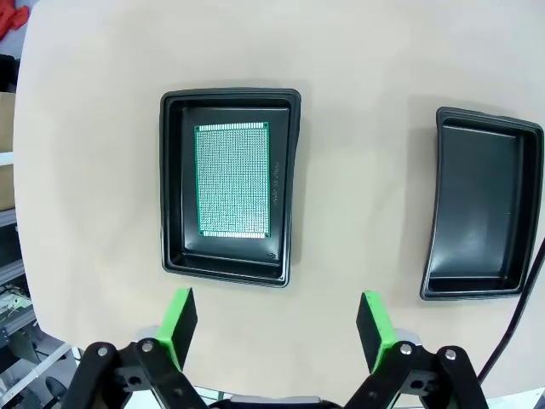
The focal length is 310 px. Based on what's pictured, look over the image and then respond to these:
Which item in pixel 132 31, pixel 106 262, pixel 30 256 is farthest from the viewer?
pixel 30 256

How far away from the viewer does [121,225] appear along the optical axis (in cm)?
34.6

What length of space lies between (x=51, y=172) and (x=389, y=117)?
1.441ft

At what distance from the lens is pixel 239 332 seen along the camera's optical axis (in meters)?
0.348

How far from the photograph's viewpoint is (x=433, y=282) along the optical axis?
28.9 cm

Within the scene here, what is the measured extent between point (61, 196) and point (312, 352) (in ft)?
1.290

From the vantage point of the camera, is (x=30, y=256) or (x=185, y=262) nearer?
(x=185, y=262)

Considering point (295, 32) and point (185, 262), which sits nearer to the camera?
point (295, 32)

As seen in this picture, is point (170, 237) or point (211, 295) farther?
point (211, 295)

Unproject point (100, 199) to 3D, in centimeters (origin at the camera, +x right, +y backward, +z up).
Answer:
(-21.7, -34.5, 1.6)

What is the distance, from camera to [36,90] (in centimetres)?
33.4

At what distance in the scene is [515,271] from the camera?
0.265m

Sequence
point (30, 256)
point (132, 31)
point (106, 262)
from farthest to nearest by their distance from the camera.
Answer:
point (30, 256) > point (106, 262) > point (132, 31)

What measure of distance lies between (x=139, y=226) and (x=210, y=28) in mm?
242

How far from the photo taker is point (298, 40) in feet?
0.906

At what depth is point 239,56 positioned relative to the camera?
0.288m

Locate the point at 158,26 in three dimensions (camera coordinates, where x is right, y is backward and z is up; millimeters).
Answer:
(-133, -294, 217)

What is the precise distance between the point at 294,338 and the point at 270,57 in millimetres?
313

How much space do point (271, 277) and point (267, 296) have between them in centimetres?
4.4

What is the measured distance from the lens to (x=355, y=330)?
1.063ft

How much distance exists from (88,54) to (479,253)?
539mm

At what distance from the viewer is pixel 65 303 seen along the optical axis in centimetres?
39.4

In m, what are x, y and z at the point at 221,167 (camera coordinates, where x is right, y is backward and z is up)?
(-0.052, -0.311, 0.047)
